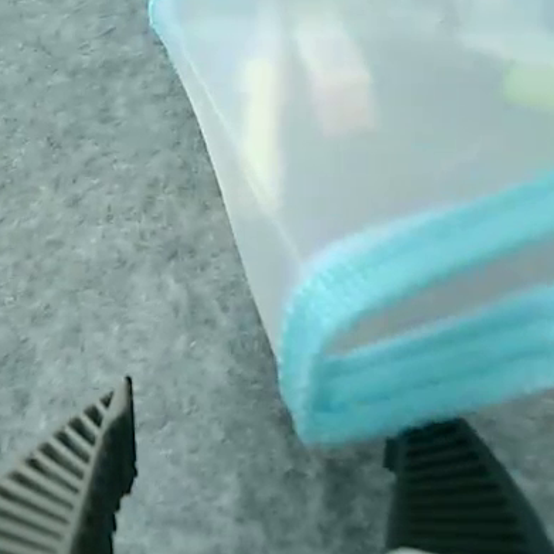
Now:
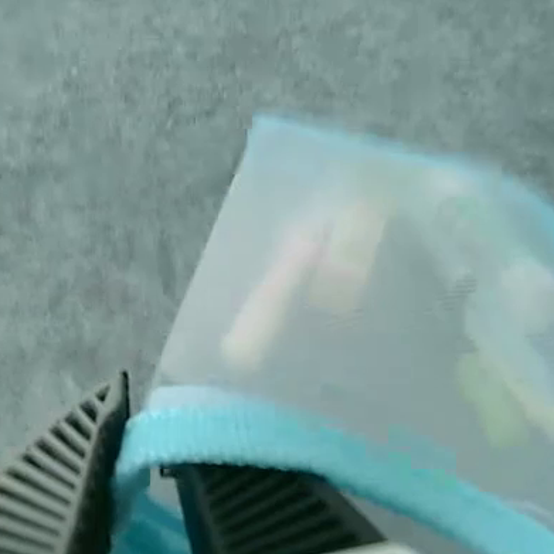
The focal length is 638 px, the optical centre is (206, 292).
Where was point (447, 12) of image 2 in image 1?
out of view
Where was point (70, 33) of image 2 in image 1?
out of view
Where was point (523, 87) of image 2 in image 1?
out of view
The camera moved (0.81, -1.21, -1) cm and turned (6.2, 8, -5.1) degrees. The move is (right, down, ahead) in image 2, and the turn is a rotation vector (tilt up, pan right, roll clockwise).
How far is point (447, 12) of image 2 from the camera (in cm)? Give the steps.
Match in image 1: out of view, so can't triangulate
Depth ~ 28.7 cm
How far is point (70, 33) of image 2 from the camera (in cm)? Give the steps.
Match in image 1: out of view, so can't triangulate
Depth ~ 29.2 cm
